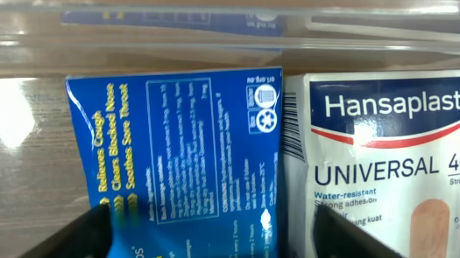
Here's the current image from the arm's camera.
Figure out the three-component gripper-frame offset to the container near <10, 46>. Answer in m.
Left: 0.095 meters / up: 0.044 meters / forward: 0.062 meters
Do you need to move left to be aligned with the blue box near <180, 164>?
Yes
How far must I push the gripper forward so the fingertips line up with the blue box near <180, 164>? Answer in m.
Around 0.015 meters
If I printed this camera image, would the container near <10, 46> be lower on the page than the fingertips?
No
